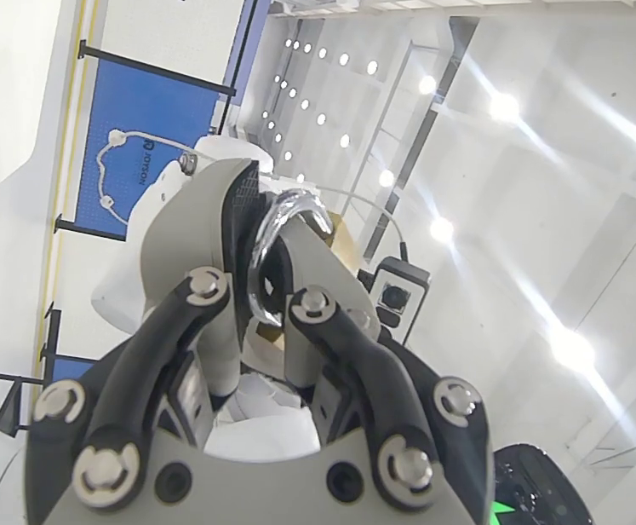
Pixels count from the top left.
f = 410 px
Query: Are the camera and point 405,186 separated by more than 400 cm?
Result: Yes.
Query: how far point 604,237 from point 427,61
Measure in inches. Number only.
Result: 182.8
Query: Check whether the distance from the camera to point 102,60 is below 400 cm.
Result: Yes.
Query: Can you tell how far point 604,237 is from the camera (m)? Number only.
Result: 6.184
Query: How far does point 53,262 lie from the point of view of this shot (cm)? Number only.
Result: 367.6
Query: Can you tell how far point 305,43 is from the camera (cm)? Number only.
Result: 1000.4
